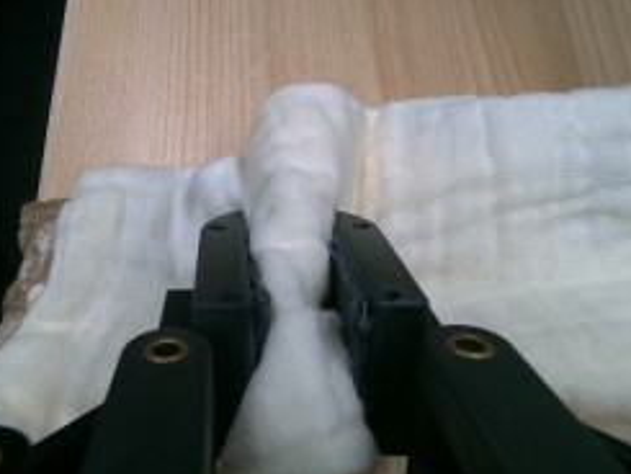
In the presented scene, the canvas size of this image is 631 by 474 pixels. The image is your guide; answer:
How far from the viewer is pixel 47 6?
0.23 meters

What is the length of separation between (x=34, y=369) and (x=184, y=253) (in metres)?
0.03

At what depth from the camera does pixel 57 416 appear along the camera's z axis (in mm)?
82

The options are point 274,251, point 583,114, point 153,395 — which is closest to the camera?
point 153,395

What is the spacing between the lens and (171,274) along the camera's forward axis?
0.309 feet

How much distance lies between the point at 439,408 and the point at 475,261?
4.1 cm

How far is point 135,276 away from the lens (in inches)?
3.68

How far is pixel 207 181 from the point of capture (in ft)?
0.32

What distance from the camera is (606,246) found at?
4.02 inches

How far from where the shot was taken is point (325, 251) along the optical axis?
9.0 cm

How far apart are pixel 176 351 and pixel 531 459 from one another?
1.54 inches

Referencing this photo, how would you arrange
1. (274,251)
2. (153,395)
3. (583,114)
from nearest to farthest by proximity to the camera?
(153,395) < (274,251) < (583,114)

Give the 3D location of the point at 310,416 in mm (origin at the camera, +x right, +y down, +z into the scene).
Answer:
(-1, 24, 75)

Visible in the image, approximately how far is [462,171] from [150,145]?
0.07 m

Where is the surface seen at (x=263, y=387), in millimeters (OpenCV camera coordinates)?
(-7, 20, 76)

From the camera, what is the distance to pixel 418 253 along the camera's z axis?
100mm

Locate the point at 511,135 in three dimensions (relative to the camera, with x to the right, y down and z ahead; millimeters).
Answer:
(42, -22, 128)

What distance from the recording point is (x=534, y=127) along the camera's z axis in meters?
0.13

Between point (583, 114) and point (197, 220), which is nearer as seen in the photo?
point (197, 220)

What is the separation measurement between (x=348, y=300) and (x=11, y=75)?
0.661 feet

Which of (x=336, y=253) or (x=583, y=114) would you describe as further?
(x=583, y=114)

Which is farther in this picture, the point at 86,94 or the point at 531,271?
the point at 86,94
